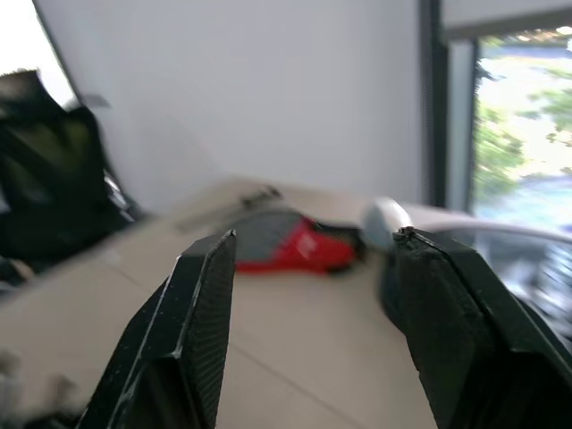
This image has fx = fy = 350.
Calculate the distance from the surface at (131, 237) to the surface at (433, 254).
About 77.6 cm apart.
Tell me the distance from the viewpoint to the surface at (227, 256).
It's 9.4 cm away.
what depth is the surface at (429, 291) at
I'd say 7.6 cm.
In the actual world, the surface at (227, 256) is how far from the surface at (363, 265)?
~43.7 cm
